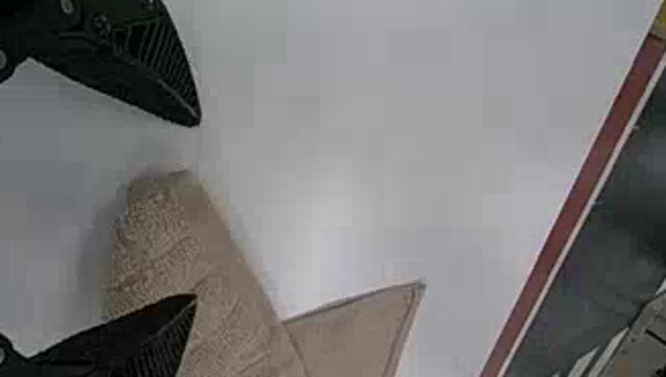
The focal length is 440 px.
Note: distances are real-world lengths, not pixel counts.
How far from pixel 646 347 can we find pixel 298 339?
882.3cm

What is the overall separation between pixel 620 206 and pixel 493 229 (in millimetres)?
3369

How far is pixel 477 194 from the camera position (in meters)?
0.369

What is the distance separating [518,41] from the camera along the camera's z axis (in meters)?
0.309

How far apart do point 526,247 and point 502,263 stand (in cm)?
4.1

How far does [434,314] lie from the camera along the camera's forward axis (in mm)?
418

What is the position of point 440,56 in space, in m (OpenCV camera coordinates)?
(0.069, -0.084, 0.279)

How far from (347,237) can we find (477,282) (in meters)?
0.197

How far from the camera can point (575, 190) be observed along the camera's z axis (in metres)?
2.493

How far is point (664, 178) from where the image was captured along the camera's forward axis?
3.425 m

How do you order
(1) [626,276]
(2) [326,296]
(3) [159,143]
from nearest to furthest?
(3) [159,143] → (2) [326,296] → (1) [626,276]

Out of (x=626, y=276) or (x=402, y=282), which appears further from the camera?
(x=626, y=276)

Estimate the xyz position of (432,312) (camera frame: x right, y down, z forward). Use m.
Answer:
(0.096, 0.120, 0.416)

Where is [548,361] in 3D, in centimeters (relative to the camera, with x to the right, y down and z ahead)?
(204.9, 164.3, 397.6)

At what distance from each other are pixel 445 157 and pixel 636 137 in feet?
9.822

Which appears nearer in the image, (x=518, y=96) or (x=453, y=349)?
(x=518, y=96)

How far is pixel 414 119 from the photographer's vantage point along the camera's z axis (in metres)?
0.292

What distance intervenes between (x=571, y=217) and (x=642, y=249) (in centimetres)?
212.4

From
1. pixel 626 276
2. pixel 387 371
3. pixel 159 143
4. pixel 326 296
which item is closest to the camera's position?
pixel 159 143

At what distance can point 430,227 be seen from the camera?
1.164ft

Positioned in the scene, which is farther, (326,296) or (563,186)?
(563,186)

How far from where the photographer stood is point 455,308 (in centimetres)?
43.5

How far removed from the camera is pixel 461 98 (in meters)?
0.306
